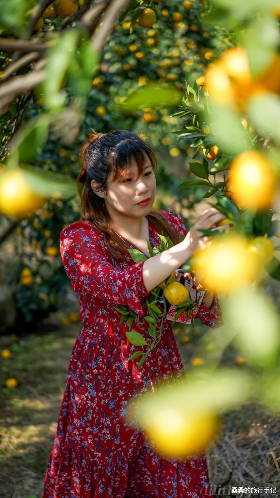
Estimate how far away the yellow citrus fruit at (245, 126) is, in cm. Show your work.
Edges: (242, 119), (252, 132)
Real span ~ 2.5 cm
Apparent span = sqrt((252 - 242)**2 + (132 - 119)**2) = 16 px
Focal length ~ 1560 px
Depth = focal length * real span / apparent span = 1560 * 2.5 / 16 = 243.8 cm
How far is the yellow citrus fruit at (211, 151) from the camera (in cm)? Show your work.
Edges: (203, 152), (218, 152)
Real span ~ 2.4 cm
Apparent span = 218 - 203 = 15 px
Depth = focal length * real span / apparent span = 1560 * 2.4 / 15 = 249.6 cm
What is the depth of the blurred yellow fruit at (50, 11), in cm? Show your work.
Edges: (50, 4), (50, 19)
Real span ~ 2.3 cm
Apparent span = 19 - 4 = 15 px
Depth = focal length * real span / apparent span = 1560 * 2.3 / 15 = 239.2 cm
